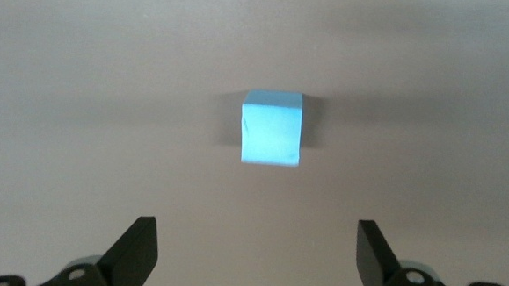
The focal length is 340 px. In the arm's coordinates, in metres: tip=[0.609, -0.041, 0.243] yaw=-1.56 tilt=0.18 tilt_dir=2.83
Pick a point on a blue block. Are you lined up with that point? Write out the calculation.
Blue block: at (271, 122)
Going straight down, the gripper lands at: (279, 124)
Offset right in the image ≈ -0.008 m
Offset up in the image ≈ 0.002 m
Image right, in the arm's axes = (cos(yaw), sin(yaw)) = (cos(-1.56), sin(-1.56)) = (0.011, -1.000)
Image up, in the arm's axes = (-sin(yaw), cos(yaw)) = (1.000, 0.011)
Move = offset right · image right + offset up · image up = -0.008 · (0.011, -1.000) + 0.002 · (1.000, 0.011) = (0.002, 0.008) m
Goal = tip + move = (0.609, -0.041) + (0.002, 0.008) = (0.611, -0.033) m
Distance to move = √(0.002² + 0.008²) = 0.008 m
Lined up (within 0.02 m)? 0.008 < 0.02, so yes
